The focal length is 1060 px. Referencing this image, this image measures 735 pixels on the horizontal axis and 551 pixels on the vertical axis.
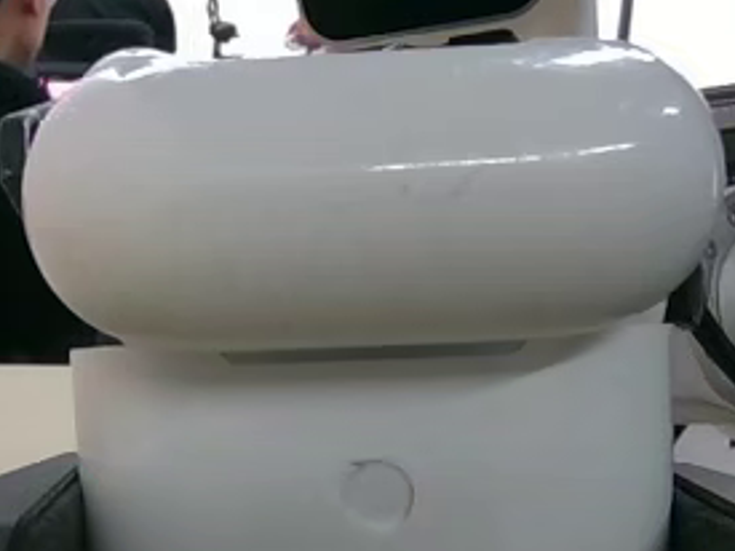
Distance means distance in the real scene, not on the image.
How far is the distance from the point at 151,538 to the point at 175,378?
0.54 inches

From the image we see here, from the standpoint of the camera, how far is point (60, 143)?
81 mm

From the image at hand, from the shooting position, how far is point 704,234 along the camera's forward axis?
8.2 centimetres

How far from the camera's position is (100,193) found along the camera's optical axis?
0.255 ft

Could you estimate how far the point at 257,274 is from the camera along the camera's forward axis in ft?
0.252

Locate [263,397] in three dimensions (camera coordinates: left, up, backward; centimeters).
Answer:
(0.8, -1.0, -8.4)

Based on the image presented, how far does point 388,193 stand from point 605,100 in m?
0.018

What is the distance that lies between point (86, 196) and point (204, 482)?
0.024 m

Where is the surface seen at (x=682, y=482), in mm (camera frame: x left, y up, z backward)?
(-28, -19, -94)

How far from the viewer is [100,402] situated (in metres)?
0.088

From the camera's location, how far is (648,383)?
0.089m

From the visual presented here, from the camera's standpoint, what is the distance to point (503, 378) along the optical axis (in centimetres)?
8.5

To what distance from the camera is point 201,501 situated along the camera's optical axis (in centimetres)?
8.3

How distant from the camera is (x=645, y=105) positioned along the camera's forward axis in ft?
0.265

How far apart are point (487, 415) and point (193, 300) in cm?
2.5

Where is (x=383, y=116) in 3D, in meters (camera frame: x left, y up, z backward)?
(-0.001, 0.011, -0.079)

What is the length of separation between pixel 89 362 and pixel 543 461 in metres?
0.039

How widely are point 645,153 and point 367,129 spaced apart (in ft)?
0.066
